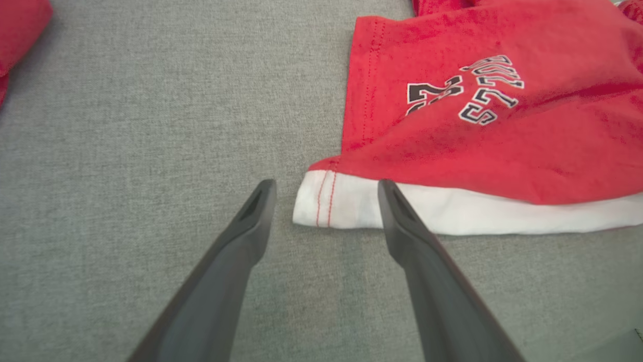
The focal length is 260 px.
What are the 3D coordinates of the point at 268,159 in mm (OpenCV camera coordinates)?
(-28, -12, 136)

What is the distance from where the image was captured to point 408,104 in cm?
15.4

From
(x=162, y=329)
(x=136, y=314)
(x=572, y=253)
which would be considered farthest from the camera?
(x=572, y=253)

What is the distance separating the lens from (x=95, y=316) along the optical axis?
0.353ft

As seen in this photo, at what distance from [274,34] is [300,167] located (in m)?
0.092

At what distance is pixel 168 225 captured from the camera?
0.395 feet

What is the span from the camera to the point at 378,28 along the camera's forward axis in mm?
154

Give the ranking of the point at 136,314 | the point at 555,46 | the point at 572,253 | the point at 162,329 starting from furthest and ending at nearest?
the point at 572,253 → the point at 555,46 → the point at 136,314 → the point at 162,329

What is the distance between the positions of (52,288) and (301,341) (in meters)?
0.115

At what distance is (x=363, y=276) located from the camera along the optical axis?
5.28 inches

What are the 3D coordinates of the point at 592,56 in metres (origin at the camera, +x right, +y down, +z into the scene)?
(0.157, -0.072, 0.137)

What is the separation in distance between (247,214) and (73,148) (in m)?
0.109

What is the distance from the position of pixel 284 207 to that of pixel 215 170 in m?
0.040

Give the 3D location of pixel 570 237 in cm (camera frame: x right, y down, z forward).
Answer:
(16.8, 3.8, 16.6)

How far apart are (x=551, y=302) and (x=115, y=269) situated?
247mm

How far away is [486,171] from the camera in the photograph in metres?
0.142

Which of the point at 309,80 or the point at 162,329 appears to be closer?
the point at 162,329

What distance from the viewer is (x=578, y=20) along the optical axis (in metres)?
0.148

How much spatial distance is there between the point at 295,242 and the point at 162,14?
16.2 cm

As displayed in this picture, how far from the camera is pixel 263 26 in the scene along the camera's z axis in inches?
6.28

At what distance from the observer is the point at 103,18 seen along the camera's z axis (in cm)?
14.2

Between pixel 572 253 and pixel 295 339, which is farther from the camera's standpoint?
pixel 572 253

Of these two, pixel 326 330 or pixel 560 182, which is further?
pixel 560 182
